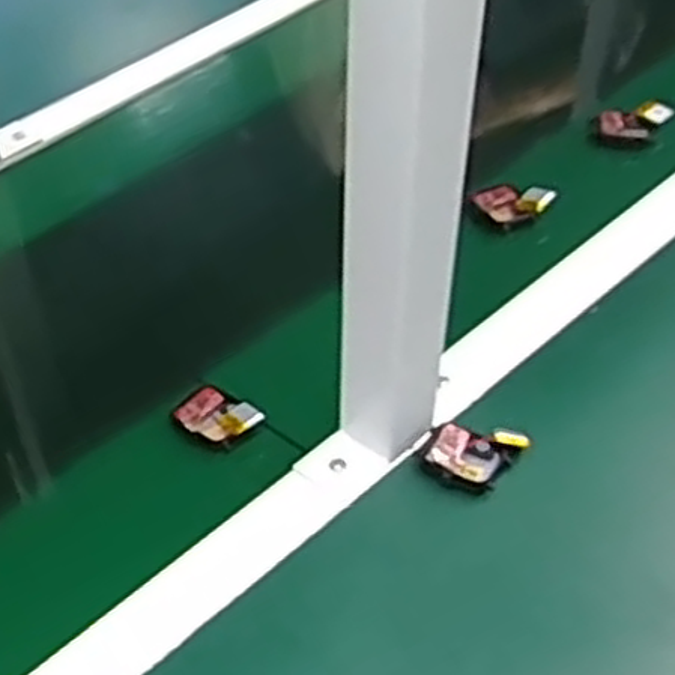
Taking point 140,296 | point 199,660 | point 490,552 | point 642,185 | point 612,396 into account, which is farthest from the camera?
point 140,296

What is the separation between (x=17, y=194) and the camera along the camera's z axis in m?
0.852

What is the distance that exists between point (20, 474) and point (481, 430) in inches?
25.97

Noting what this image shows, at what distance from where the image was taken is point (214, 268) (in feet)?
2.858

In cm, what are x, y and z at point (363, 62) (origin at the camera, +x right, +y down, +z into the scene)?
(0.9, -11.3, 45.7)

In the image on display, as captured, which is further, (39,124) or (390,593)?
(39,124)

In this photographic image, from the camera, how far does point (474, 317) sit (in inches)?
29.63

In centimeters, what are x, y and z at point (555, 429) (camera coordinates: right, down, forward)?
(12.1, 5.3, 59.9)

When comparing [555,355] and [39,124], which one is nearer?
[555,355]

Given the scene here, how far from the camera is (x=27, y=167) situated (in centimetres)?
84.0

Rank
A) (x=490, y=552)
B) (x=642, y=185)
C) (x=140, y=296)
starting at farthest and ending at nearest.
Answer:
(x=140, y=296) → (x=642, y=185) → (x=490, y=552)

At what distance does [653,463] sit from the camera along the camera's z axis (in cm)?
59.0

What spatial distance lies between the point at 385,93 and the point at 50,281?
1.708 ft

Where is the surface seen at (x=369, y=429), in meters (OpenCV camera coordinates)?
(0.017, 0.051, 0.582)

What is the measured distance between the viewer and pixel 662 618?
51.1cm

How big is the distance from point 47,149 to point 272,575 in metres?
0.464

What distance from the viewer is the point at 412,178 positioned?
0.475 meters

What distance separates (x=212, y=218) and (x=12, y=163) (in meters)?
0.164

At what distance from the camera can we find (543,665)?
1.609 feet

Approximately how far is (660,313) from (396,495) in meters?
0.221

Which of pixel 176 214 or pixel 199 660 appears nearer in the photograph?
pixel 199 660

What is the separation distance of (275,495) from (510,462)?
13.0 centimetres

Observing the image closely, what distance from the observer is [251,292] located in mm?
874
